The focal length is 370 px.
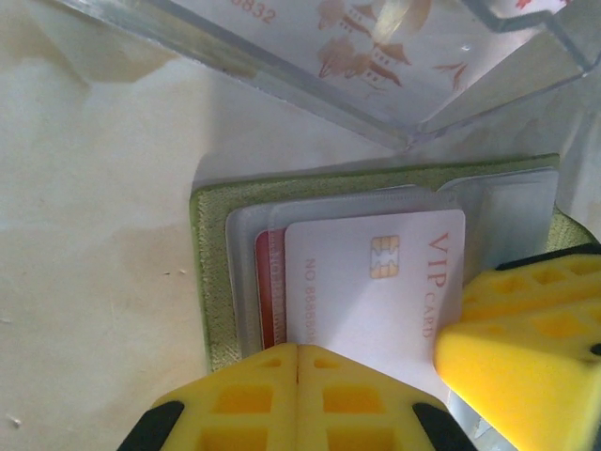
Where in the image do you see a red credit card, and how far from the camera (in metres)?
(269, 292), 0.088 metres

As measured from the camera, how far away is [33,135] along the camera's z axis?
0.211 feet

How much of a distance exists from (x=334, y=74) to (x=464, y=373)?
0.085m

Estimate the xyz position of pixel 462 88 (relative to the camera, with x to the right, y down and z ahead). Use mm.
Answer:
(42, -35, 91)

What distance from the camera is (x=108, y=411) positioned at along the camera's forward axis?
80mm

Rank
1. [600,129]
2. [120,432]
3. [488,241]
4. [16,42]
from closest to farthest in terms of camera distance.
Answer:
[16,42] < [120,432] < [488,241] < [600,129]

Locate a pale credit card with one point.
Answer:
[376, 283]

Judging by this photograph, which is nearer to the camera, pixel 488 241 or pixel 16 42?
pixel 16 42

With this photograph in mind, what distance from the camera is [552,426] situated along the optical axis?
84 millimetres

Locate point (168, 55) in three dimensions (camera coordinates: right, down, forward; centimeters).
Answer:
(-2.5, -3.5, 7.4)

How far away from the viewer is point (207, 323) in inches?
3.49

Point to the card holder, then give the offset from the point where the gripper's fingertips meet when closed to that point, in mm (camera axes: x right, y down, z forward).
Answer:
[208, 283], offset (-21, -21, -7)

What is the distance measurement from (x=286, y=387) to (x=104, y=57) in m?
0.070

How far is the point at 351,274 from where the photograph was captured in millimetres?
93

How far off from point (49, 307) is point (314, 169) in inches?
2.63

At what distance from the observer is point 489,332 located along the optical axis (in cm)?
9.7

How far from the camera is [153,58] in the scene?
7.2cm

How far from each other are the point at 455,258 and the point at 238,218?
0.208ft

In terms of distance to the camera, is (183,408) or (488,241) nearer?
(183,408)

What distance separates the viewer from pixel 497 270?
133 millimetres
